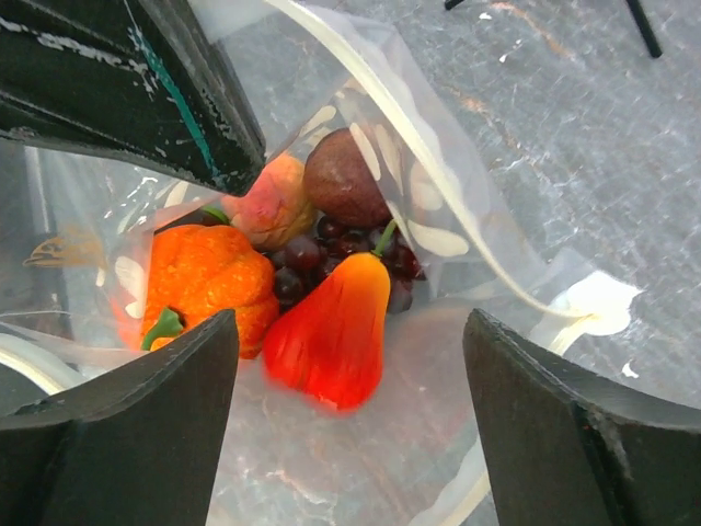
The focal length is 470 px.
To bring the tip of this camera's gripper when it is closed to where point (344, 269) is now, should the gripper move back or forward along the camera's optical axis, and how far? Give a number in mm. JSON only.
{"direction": "forward", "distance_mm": 81}

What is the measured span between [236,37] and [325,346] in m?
0.307

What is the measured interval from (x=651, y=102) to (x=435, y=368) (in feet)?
0.953

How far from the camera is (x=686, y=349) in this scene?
32.3cm

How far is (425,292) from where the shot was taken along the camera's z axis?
0.330 metres

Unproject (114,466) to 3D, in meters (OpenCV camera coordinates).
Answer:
(-0.036, 0.031, 0.072)

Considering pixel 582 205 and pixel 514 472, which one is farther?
pixel 582 205

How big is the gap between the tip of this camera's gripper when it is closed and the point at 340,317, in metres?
0.072

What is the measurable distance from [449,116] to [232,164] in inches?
12.04

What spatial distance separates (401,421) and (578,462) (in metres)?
0.242

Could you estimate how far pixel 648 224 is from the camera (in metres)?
0.352

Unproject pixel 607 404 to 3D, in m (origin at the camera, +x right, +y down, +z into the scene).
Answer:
(0.041, 0.023, 0.074)

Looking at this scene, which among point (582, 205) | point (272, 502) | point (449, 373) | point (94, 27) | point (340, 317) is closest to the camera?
point (94, 27)

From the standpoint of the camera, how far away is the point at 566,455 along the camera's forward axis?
77 mm

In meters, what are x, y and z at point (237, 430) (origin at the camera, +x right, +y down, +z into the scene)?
(-0.072, 0.106, 0.301)

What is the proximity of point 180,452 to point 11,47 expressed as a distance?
0.084 meters

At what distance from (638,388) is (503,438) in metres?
0.262

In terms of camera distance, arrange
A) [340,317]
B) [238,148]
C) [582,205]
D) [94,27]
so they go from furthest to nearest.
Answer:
[582,205] > [340,317] > [238,148] > [94,27]

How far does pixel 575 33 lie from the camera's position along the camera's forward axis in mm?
409

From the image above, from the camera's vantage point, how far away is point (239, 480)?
29.2 cm

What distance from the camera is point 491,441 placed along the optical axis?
0.119 metres

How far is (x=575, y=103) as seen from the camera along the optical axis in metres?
0.386

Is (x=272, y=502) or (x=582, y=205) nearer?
(x=272, y=502)

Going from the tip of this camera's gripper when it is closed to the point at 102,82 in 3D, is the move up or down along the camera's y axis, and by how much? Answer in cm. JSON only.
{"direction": "up", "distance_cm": 5.3}

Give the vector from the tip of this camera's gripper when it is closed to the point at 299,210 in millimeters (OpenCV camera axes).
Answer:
(-29, -47, 122)

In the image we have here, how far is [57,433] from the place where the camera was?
5.9 cm

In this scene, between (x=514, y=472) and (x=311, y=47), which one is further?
(x=311, y=47)
